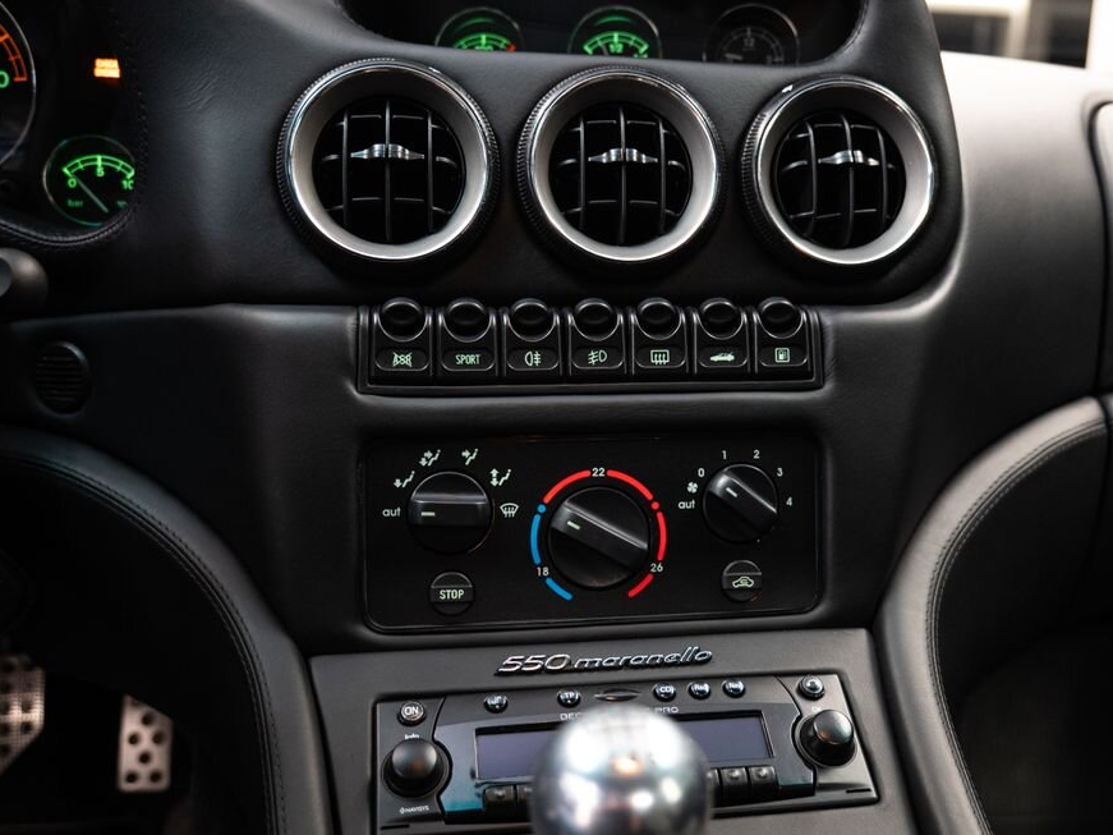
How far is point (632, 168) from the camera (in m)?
0.449
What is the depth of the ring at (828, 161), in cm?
47.7
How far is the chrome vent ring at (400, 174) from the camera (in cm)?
45.0
